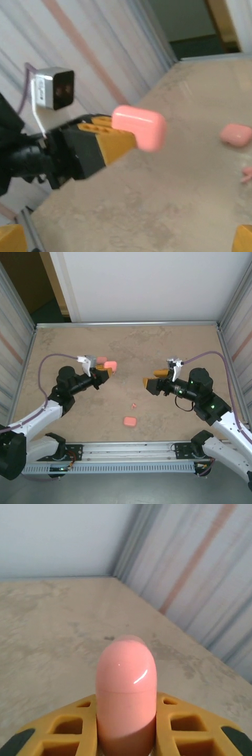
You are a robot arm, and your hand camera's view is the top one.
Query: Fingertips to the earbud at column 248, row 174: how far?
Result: 37.3 cm
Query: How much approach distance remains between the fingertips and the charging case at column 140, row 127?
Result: 16.6 cm
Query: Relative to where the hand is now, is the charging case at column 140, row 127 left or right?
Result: right
